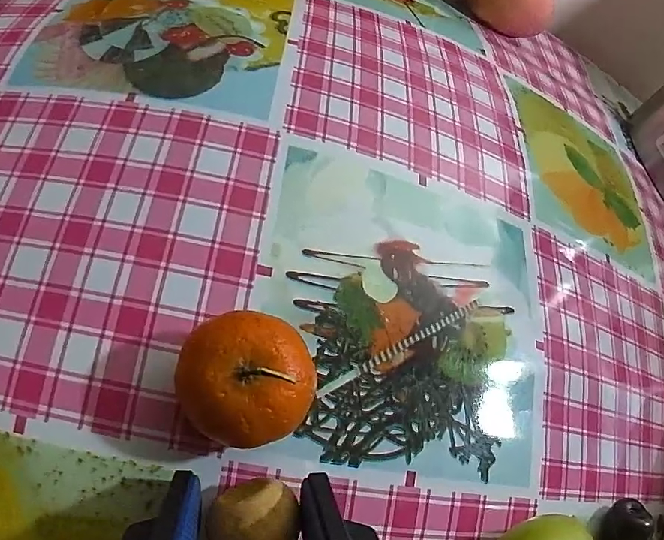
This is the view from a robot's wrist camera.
[request] How much distance separates the camera from the tablecloth at (103, 225)? Use a full sentence.
[reply] The distance between the camera and the tablecloth at (103, 225) comes out to 137 millimetres.
[request] How much distance separates the camera from the surface at (301, 472)? Use a full sentence.
[reply] The distance between the camera and the surface at (301, 472) comes out to 126 millimetres.
[request] How much distance separates the camera from the surface at (57, 77)? Use a full sentence.
[reply] The distance between the camera and the surface at (57, 77) comes out to 156 millimetres.
[request] How much distance separates the camera from the surface at (596, 342)? Use a full sentence.
[reply] The distance between the camera and the surface at (596, 342) comes out to 194 millimetres.
